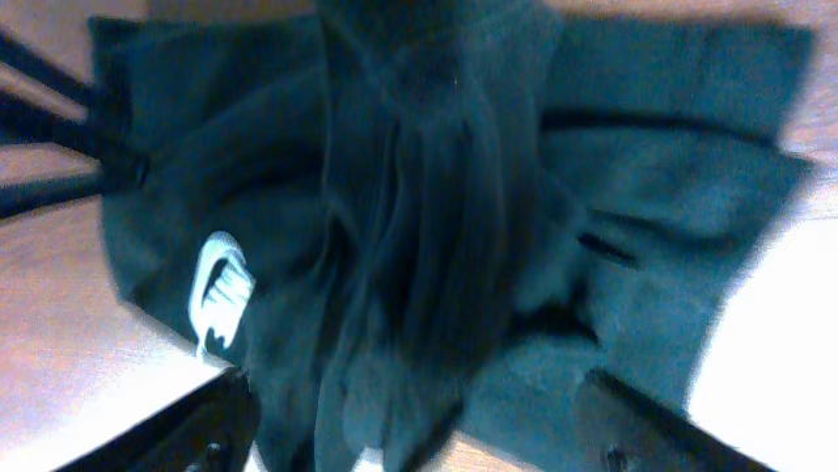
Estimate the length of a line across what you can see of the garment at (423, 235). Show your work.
Physical size ≈ 26.5 cm
Edge pixels: (104, 235), (758, 235)
Size in pixels = 758 - 104 = 654 px
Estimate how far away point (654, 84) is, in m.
0.127
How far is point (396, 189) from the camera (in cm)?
13.6
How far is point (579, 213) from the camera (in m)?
0.136
